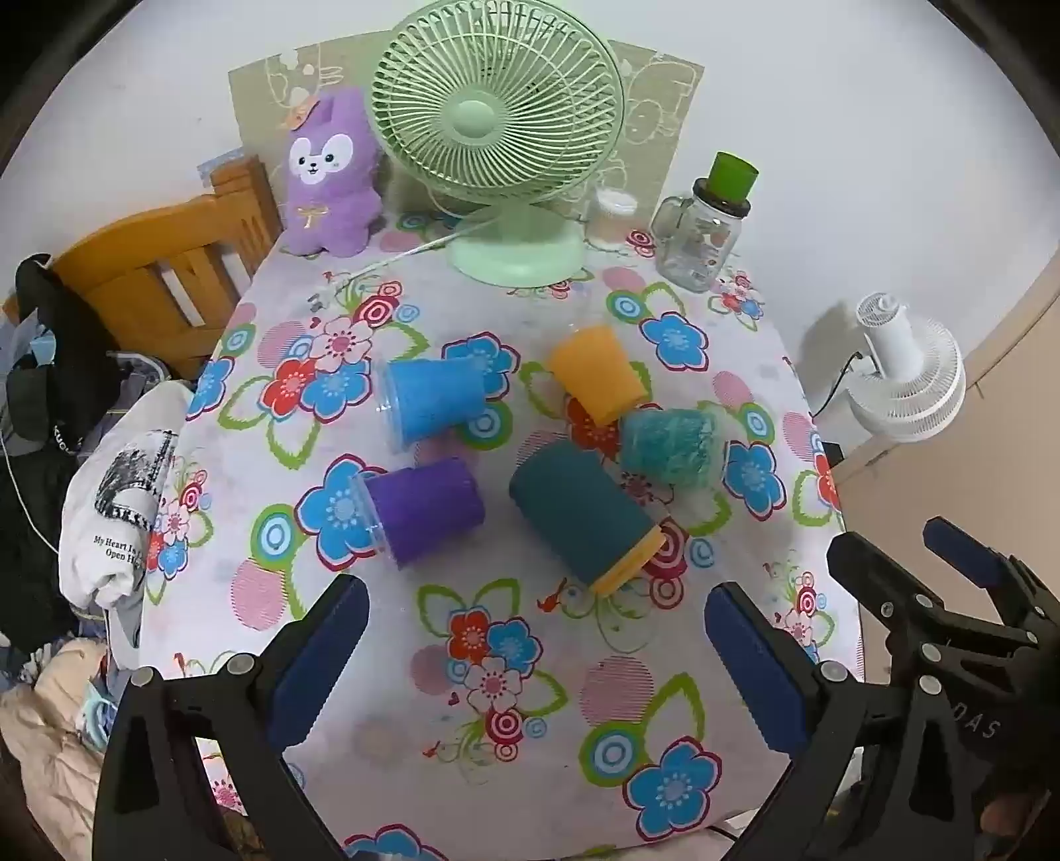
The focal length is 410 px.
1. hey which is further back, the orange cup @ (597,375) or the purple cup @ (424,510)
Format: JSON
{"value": "orange cup"}
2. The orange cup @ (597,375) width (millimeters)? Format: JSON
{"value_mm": 61}
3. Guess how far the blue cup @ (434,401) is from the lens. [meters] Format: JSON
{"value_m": 0.297}
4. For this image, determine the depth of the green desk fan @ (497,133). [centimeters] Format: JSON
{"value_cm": 23.4}
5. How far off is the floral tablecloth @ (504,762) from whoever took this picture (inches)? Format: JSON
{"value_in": 9.3}
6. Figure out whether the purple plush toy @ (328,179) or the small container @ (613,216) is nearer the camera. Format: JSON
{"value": "purple plush toy"}
